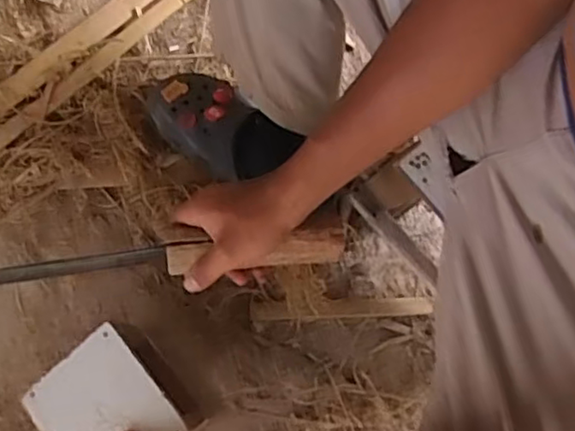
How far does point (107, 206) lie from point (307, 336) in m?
0.277

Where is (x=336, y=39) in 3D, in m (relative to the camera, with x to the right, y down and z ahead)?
(0.045, -0.164, 0.587)

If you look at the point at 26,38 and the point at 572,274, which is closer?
the point at 572,274

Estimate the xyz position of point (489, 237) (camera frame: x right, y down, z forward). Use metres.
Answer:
(0.142, 0.014, 0.474)

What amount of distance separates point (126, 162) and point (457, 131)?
397mm

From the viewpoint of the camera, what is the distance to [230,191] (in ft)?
1.652

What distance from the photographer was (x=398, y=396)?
74.2 cm

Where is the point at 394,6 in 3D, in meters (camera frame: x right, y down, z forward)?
(0.083, -0.165, 0.499)

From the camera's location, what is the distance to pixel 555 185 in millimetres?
443

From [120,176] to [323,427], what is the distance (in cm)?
36.4

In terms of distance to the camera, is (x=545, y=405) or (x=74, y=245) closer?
(x=545, y=405)

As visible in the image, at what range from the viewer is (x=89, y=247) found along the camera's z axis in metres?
0.749

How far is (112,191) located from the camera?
746mm

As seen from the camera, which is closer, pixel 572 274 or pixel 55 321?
pixel 572 274

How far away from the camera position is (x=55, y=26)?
2.490 feet

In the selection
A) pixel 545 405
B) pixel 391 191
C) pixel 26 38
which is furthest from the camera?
pixel 26 38

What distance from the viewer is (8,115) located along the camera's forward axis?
0.736 meters

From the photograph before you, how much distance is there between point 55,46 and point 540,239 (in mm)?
582

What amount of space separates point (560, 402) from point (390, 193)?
28.6 centimetres

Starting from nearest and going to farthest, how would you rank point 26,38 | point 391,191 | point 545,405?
1. point 545,405
2. point 391,191
3. point 26,38

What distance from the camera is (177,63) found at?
785mm

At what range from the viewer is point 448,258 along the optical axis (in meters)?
0.495

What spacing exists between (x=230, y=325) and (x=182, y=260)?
0.775ft
